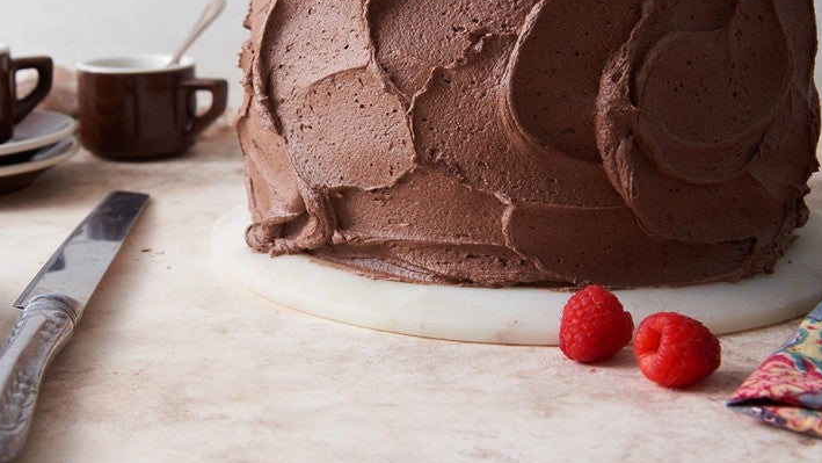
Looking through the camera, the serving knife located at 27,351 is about 0.500 meters away.
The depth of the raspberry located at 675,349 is 0.502 meters.
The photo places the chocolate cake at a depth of 0.544 meters.
